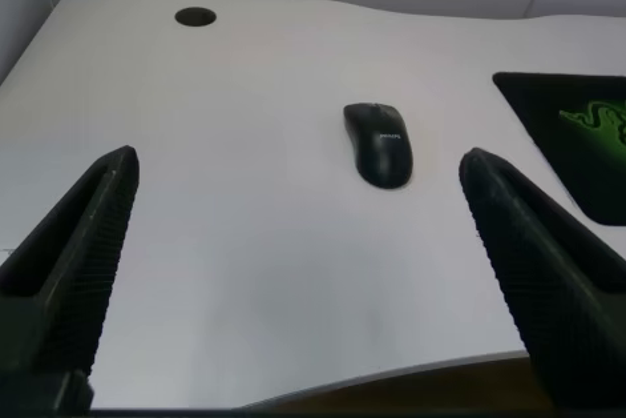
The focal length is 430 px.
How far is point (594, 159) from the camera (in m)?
0.46
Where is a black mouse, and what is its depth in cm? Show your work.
Pixel: (375, 125)
Edge pixels: (355, 151), (407, 137)
Size in pixels = sqrt((407 - 355)^2 + (151 - 137)^2) = 54 px
Actual size ≈ 5.2 cm
Distance from the camera = focal length * actual size / size in pixels = 430 * 5.2 / 54 = 41.4 cm
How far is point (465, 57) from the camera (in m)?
0.59
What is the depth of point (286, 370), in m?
0.29
